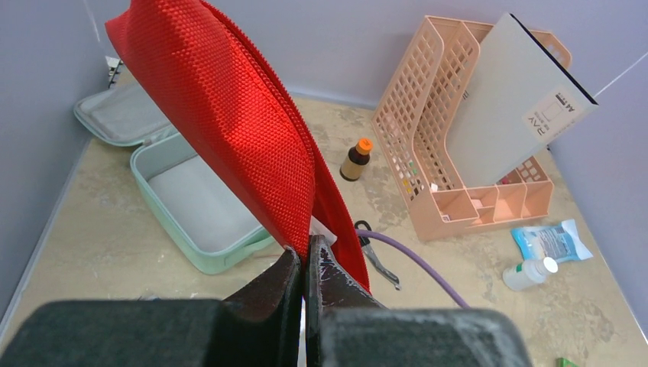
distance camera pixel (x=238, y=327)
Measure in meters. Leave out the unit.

0.042

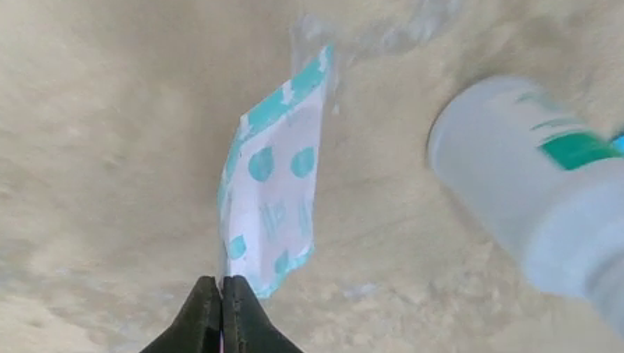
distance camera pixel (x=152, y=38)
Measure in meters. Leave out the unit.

0.169

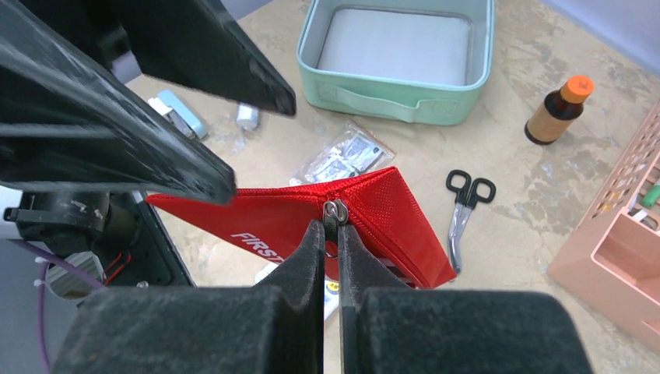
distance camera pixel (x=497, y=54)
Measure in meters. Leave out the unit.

0.530

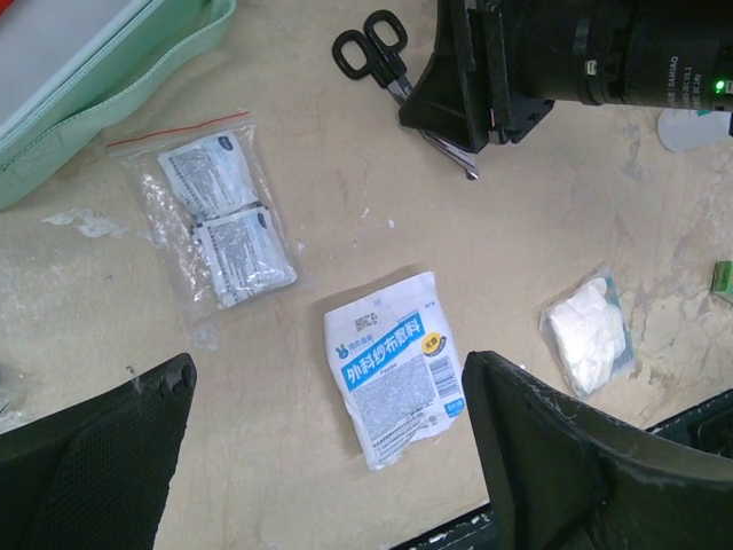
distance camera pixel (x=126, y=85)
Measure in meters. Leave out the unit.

0.247

